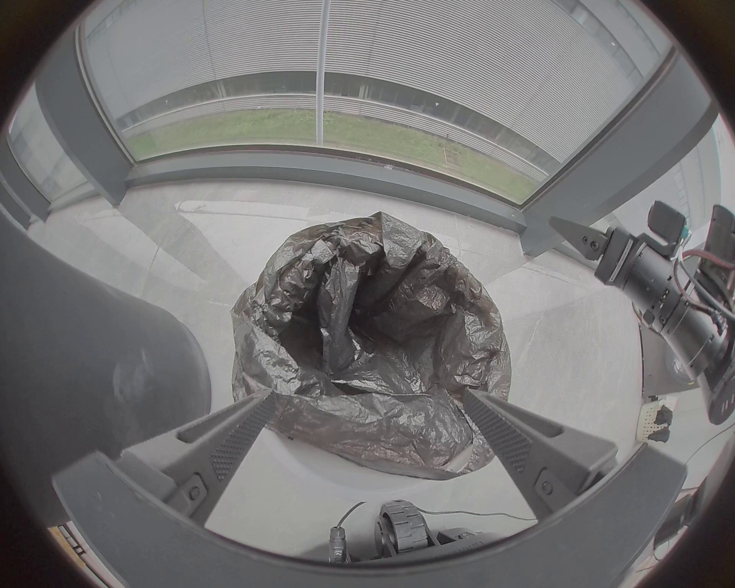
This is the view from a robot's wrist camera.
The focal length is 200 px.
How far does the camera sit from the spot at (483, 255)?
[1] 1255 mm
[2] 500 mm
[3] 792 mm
2
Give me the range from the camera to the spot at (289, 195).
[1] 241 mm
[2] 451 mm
2
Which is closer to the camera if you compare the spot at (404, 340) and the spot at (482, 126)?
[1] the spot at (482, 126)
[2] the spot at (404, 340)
2
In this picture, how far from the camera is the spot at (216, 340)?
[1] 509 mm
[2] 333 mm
2
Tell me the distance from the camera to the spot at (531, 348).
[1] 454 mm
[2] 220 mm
1
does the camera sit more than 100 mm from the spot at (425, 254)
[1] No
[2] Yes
2
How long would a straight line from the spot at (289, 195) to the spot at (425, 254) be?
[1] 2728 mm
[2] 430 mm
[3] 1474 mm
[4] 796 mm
2
